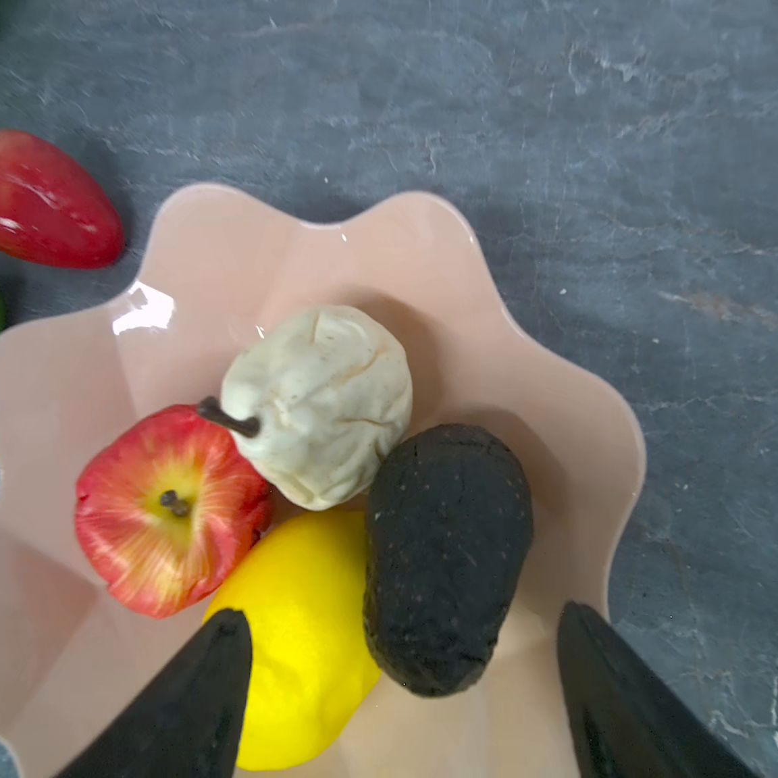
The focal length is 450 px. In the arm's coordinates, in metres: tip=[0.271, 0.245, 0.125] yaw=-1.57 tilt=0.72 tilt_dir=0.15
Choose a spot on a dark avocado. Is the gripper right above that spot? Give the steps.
Dark avocado: at (445, 564)
Spot straight below the gripper: (409, 597)
Offset right in the image ≈ 0.010 m
Offset up in the image ≈ 0.007 m
Image right, in the arm's axes = (cos(yaw), sin(yaw)) = (cos(-1.57), sin(-1.57)) = (0.001, -1.000)
Image up, in the arm's axes = (-sin(yaw), cos(yaw)) = (1.000, 0.001)
Move = offset right * image right + offset up * image up = 0.010 * (0.001, -1.000) + 0.007 * (1.000, 0.001) = (0.007, -0.010) m
Target = tip + move = (0.271, 0.245) + (0.007, -0.010) = (0.278, 0.235) m
Distance to move = sqrt(0.007^2 + (-0.010)^2) = 0.012 m
Lined up (within 0.02 m)? 0.012 < 0.02, so yes
